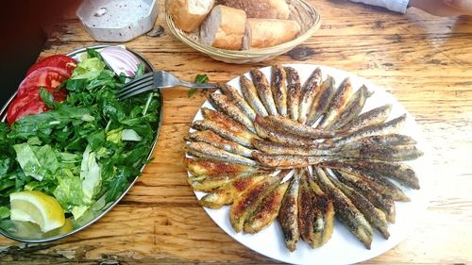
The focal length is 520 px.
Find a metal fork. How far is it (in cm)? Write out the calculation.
Pixel: (157, 84)
Edge pixels: (116, 92), (214, 83)
Apparent size = √((214 - 116)² + (92 - 83)²) = 98 px
Physical size ≈ 13.7 cm
Depth = focal length · physical size / apparent size = 520 · 13.7 / 98 = 72.7 cm
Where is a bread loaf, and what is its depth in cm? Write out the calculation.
Pixel: (270, 32)
Edge pixels: (244, 38), (299, 27)
Apparent size = √((299 - 244)² + (38 - 27)²) = 56 px
Physical size ≈ 8.1 cm
Depth = focal length · physical size / apparent size = 520 · 8.1 / 56 = 75.2 cm
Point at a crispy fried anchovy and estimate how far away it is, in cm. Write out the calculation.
Pixel: (371, 180)
Edge pixels: (326, 161), (409, 198)
Apparent size = √((409 - 326)² + (198 - 161)²) = 91 px
Physical size ≈ 10.6 cm
Depth = focal length · physical size / apparent size = 520 · 10.6 / 91 = 60.6 cm
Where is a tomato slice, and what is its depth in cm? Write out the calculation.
Pixel: (29, 102)
Edge pixels: (7, 113), (64, 89)
Apparent size = √((64 - 7)² + (113 - 89)²) = 62 px
Physical size ≈ 8.6 cm
Depth = focal length · physical size / apparent size = 520 · 8.6 / 62 = 72.1 cm
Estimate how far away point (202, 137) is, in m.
0.65
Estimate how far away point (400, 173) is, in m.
0.60
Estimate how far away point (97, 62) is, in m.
0.76
